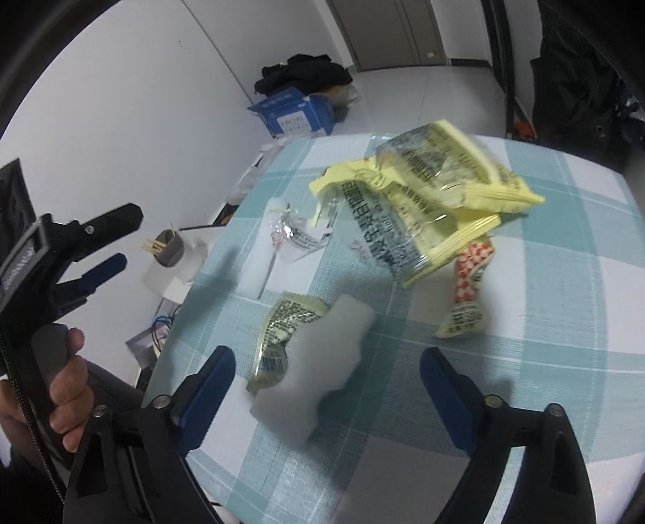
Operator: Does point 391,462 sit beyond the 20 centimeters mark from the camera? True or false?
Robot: false
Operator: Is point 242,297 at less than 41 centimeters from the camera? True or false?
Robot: true
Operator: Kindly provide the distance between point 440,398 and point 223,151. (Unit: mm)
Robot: 1148
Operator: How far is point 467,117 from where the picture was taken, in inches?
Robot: 34.3
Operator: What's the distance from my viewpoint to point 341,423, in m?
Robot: 0.126
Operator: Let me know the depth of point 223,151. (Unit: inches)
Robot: 36.1
